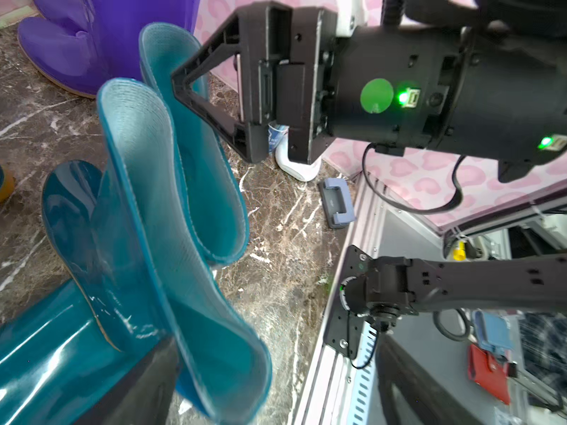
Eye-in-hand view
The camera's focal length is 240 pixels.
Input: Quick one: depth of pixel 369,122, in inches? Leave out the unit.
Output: 5.2
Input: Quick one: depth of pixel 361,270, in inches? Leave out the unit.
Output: 20.5
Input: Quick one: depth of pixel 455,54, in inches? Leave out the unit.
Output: 4.4
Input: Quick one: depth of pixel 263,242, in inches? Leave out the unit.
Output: 17.6
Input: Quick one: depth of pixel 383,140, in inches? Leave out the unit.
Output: 5.4
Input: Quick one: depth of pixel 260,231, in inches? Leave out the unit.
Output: 17.8
